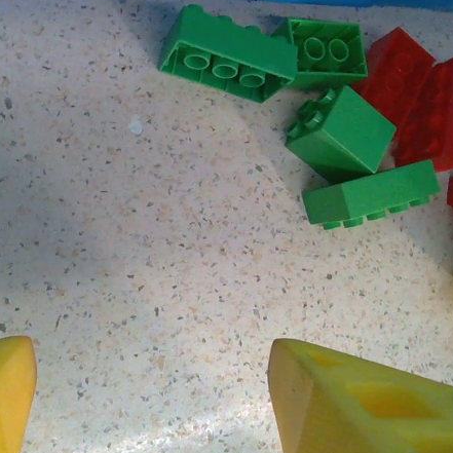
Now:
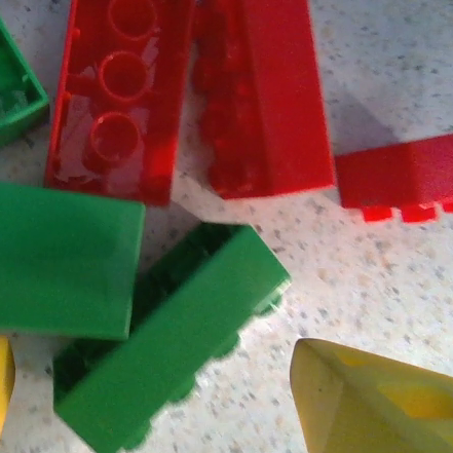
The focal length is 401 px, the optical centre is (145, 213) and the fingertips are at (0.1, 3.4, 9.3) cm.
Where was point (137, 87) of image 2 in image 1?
[397, 90]
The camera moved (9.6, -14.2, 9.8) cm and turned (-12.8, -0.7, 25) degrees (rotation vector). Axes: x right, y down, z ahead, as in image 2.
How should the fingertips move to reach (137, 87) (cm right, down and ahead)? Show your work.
Same point in image 1: (397, 90)
Lens distortion: small
Corrected for the turn = (397, 90) rotated by (12.8, 0.7, -25) degrees = (331, -132)
Parallax in y = -132 − 87 = -219 px
Pixels from centre = -132 − 213 = -345 px
Depth = (focal length × move down − pixels from centre × move ahead) ÷ parallax = (401 × (-14.2) − (-345) × 9.8) ÷ (-219) = (-5694.2 − (-3381)) ÷ (-219) = -2313.2 ÷ (-219) = 10.6 cm
Right of the camera = (x − centre x) × depth ÷ focal length = (137 − 145) × 10.6 ÷ 401 = -0.2 cm
Down from the camera = (y − centre y) × depth ÷ focal length = (87 − 213) × 10.6 ÷ 401 = -3.3 cm
Offset = (right, down, depth) − fingertips = (-0.2, -3.3, 10.6) − (0.1, 3.4, 9.3) = (-0.3, -6.7, 1.3) cm
Between the fingers? no
